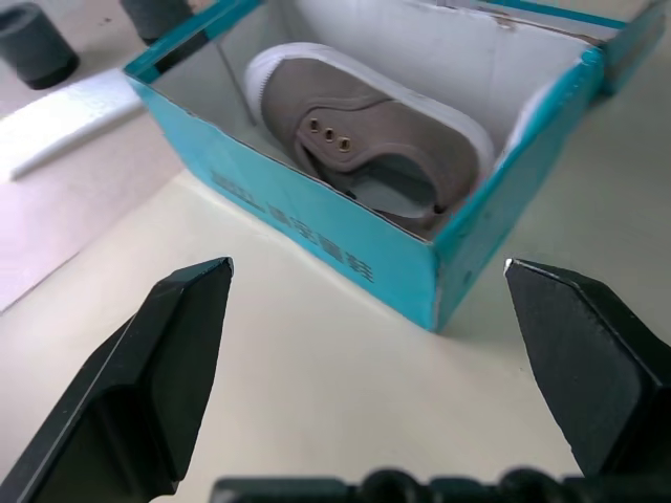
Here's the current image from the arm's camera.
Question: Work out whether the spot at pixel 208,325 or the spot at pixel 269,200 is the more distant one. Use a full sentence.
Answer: Out of the spot at pixel 208,325 and the spot at pixel 269,200, the one further from the camera is the spot at pixel 269,200.

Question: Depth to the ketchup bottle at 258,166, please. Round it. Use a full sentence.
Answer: I can't answer that: there isn't a ketchup bottle in the photo.

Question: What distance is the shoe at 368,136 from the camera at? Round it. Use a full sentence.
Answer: The range from the camera to the shoe at 368,136 is 22 centimeters.

